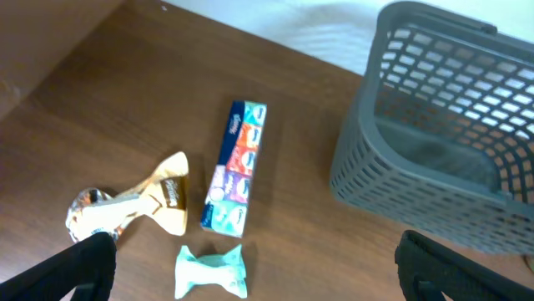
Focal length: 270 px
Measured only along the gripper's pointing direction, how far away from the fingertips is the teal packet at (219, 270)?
around 232 millimetres
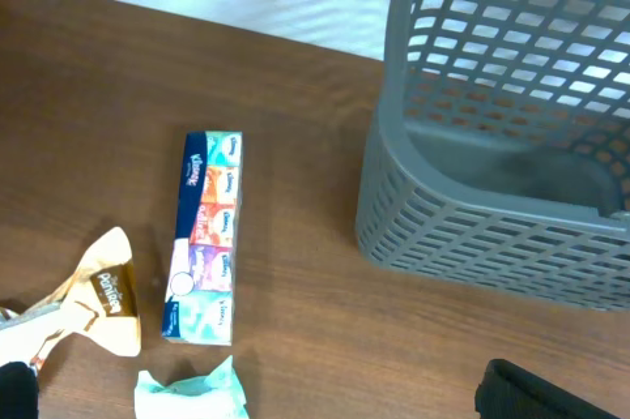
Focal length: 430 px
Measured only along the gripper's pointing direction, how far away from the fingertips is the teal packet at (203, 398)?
around 244 millimetres
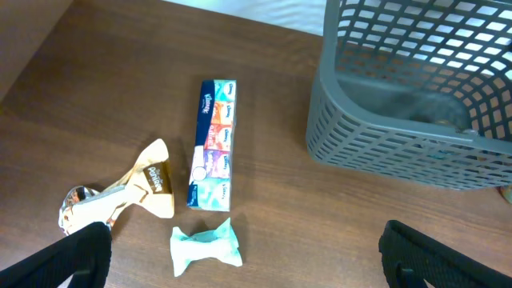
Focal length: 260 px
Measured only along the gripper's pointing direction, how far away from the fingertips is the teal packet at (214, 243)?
around 245 millimetres
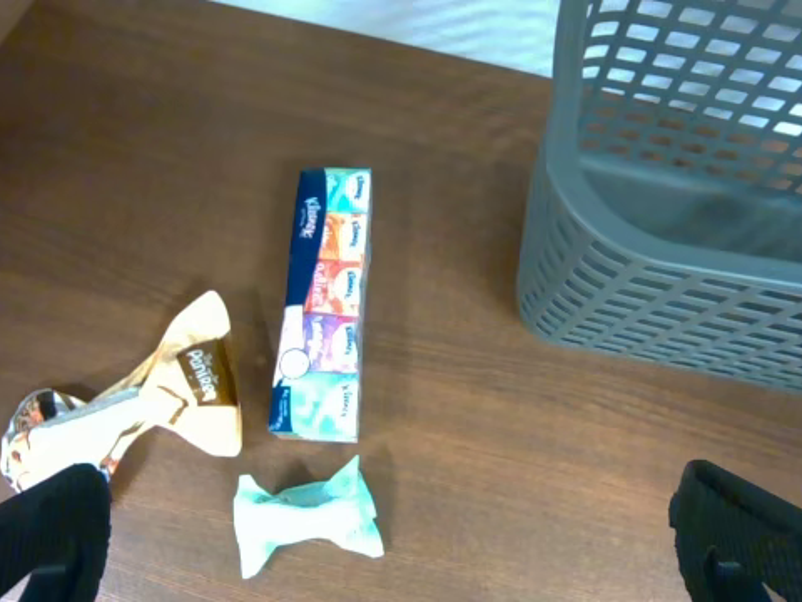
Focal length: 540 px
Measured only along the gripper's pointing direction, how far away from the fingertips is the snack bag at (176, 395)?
around 309 millimetres
